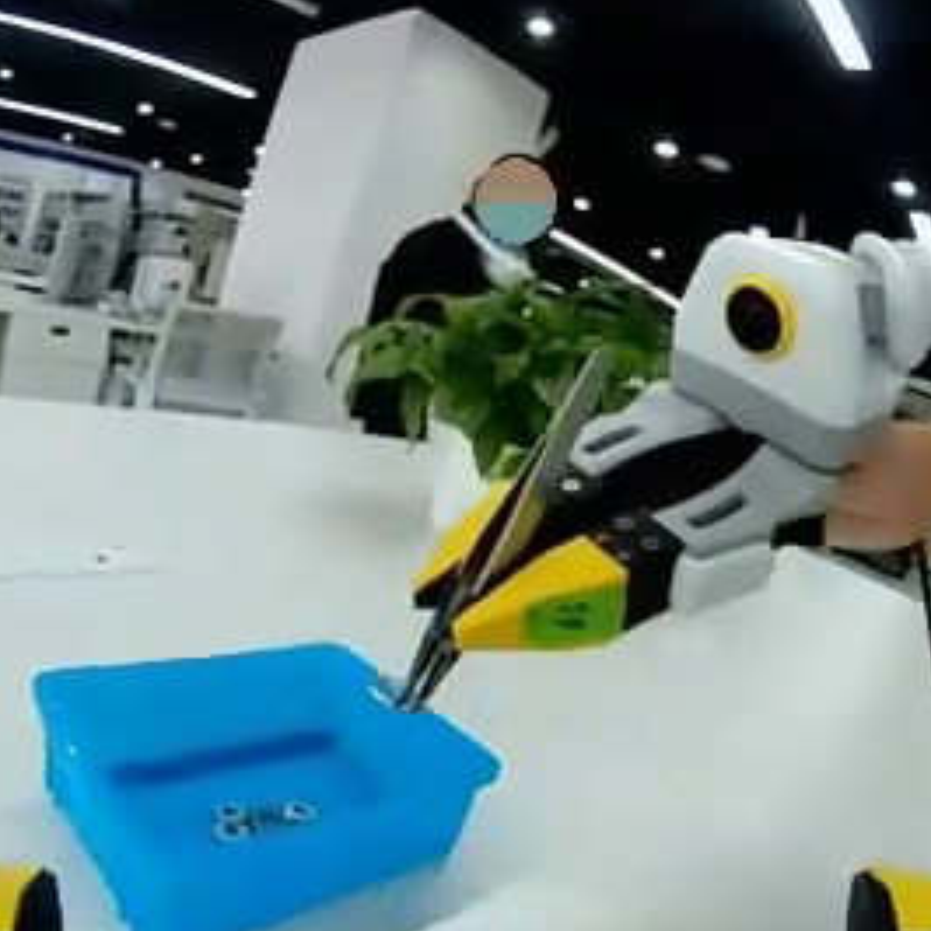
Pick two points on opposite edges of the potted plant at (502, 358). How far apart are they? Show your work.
Actual span ~ 29.2 cm
Edges: (404, 419), (622, 285)
Span in the image = sqrt((622 - 404)**2 + (419 - 285)**2) = 256 px
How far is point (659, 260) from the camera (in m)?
5.206
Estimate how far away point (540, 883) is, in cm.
31.2
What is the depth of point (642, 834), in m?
0.371
